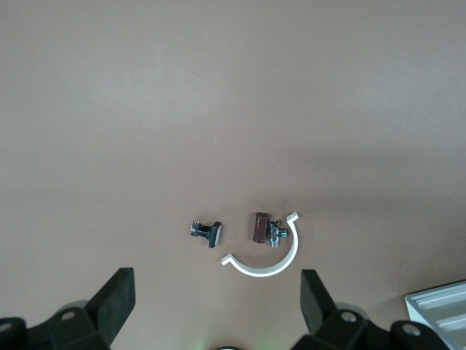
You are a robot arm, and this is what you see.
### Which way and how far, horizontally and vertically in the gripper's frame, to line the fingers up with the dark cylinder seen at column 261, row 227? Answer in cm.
It's 6.4cm right and 8.2cm down in the gripper's frame.

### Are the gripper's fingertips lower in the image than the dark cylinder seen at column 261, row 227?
Yes.

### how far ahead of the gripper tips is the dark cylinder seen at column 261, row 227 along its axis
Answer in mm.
Something like 432mm.

